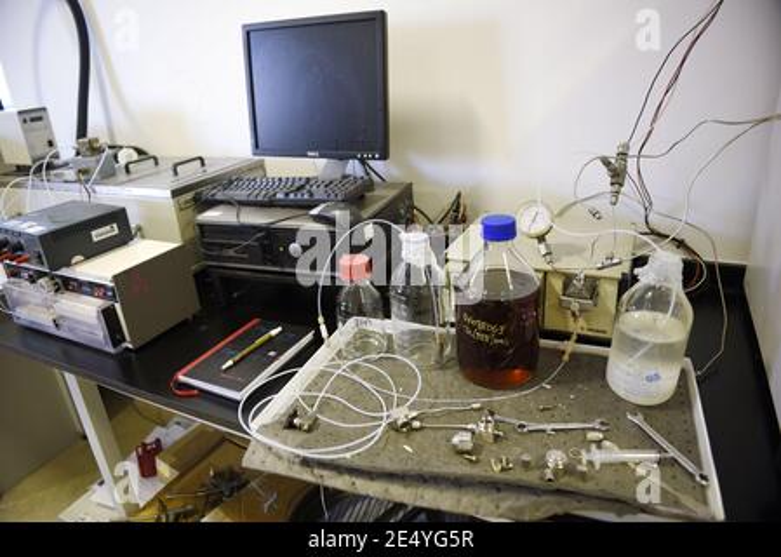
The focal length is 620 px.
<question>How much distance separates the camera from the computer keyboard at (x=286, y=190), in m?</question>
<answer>About 1.452m.</answer>
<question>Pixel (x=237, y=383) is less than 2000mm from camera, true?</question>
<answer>yes</answer>
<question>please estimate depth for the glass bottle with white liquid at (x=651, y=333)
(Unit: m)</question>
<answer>Its depth is about 1.037m.</answer>
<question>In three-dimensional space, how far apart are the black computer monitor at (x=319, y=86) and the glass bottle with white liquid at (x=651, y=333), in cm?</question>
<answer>Estimated: 94.1cm.</answer>
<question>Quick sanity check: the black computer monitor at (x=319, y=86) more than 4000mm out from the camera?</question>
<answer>no</answer>
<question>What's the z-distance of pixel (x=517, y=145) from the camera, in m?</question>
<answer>Looks like 1.520m.</answer>
